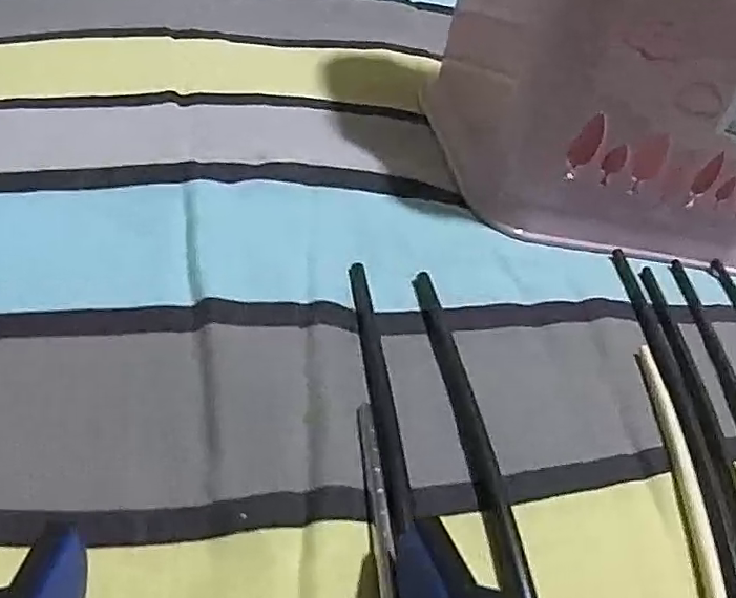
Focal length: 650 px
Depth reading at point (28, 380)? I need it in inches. 5.1
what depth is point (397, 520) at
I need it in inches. 5.1
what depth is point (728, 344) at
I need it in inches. 8.1
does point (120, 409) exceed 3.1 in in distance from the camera Yes
